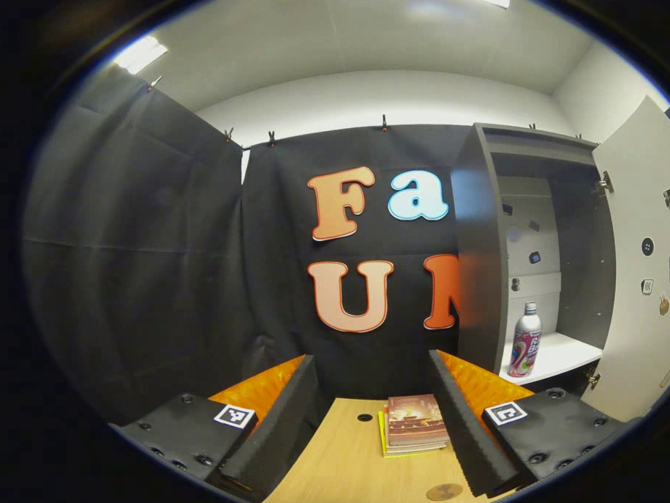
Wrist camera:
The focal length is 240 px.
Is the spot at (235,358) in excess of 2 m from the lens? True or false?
false
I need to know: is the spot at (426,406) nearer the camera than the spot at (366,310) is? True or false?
true
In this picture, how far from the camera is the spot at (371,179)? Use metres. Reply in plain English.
0.912 m from the camera.
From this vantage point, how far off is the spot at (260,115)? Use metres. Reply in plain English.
Estimated at 1.724 m.
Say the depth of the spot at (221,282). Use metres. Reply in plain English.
The depth is 0.830 m.
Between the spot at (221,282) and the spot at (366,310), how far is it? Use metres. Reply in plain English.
approx 0.581 m
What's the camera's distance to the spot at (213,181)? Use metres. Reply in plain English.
That's 0.831 m.
